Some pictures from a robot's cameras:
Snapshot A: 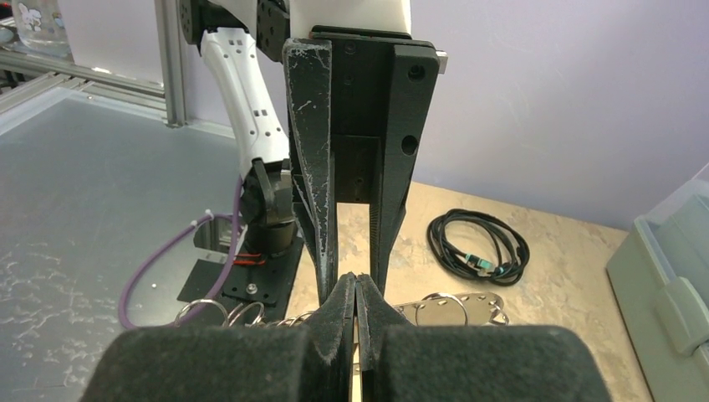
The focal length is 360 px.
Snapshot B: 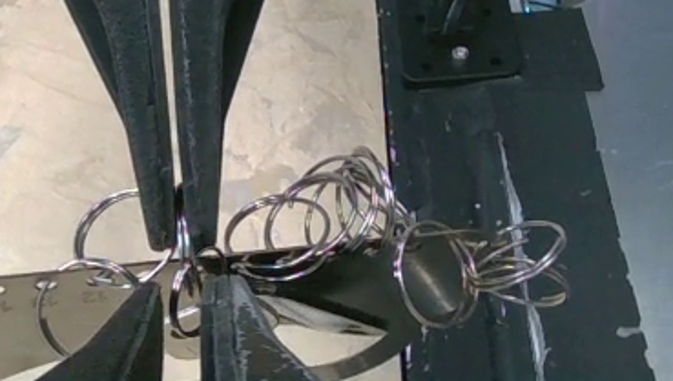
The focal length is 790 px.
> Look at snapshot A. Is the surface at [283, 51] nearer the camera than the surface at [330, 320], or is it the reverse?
surface at [330, 320]
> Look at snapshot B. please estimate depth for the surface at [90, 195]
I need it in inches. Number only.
18
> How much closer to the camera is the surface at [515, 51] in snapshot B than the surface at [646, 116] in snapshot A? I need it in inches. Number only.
7
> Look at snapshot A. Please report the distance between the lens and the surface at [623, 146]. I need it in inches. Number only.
28
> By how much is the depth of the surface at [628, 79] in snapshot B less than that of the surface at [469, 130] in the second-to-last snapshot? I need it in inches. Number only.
9
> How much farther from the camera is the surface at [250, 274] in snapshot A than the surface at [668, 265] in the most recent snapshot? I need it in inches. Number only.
3
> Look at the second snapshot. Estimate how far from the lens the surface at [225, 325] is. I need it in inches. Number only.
5
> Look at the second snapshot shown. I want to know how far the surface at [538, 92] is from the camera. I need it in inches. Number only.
19
